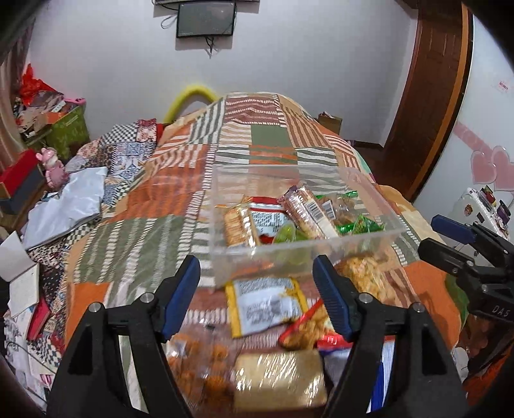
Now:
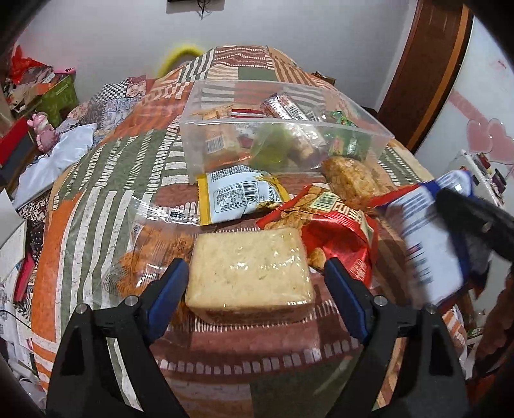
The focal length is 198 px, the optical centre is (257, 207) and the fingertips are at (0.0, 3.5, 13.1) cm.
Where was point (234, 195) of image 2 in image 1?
[262, 312]
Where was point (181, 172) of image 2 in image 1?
[206, 274]
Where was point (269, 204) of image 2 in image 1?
[291, 319]
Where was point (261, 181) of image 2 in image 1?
[285, 297]
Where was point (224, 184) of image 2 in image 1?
[252, 300]
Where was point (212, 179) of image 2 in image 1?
[240, 291]
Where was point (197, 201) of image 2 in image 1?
[226, 309]
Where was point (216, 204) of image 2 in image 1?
[246, 319]
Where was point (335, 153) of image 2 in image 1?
[350, 253]
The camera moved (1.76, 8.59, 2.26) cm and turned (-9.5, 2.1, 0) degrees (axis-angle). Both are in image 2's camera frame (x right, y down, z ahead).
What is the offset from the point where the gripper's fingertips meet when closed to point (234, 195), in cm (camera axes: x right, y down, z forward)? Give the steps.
In image 1: (262, 312)
Lens distortion: too large to triangulate
Depth by eye ~ 17.5 cm
Right of the camera = (x - centre x) * depth / focal length = (234 - 257) * 17.5 / 198 = -2.0 cm
Down from the camera = (y - centre y) * depth / focal length = (195 - 207) * 17.5 / 198 = -1.1 cm
Offset = (right, down, depth) - fingertips = (-2.0, -1.1, 17.5) - (0.0, 3.5, 13.1) = (-2.0, -4.6, 4.4) cm
Would the fingertips close on that exact spot? no
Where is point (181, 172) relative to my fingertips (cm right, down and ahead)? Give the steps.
In image 1: (206, 274)
Lens distortion: too large to triangulate
Depth by eye ~ 22.2 cm
Right of the camera ~ -9.2 cm
Down from the camera ~ -4.2 cm
Offset = (right, down, depth) - fingertips = (-9.2, -4.2, 22.2) - (0.0, 3.5, 13.1) = (-9.2, -7.7, 9.1) cm
Would the fingertips close on that exact spot? no
